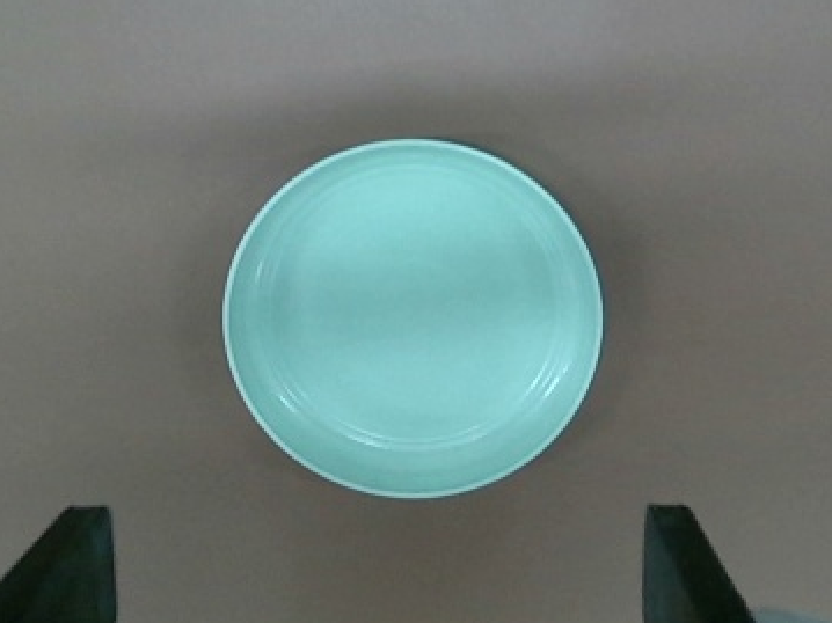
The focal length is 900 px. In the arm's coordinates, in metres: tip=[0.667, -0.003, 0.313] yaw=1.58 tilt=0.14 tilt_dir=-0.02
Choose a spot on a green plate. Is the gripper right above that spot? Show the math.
Green plate: at (413, 290)
Spot straight below the gripper: (419, 166)
Error right in the picture ≈ -0.005 m
Error up in the picture ≈ -0.070 m
Picture right, in the arm's axes = (cos(yaw), sin(yaw)) = (cos(1.58), sin(1.58)) = (-0.009, 1.000)
Picture up, in the arm's axes = (-sin(yaw), cos(yaw)) = (-1.000, -0.009)
Move = error right × picture right + error up × picture up = -0.005 × (-0.009, 1.000) + (-0.070) × (-1.000, -0.009) = (0.070, -0.004) m
Target = tip + move = (0.667, -0.003) + (0.070, -0.004) = (0.737, -0.007) m
Distance to move = √(0.070² + (-0.004)²) = 0.070 m
Lined up (within 0.02 m)? 0.070 ≥ 0.02, so no
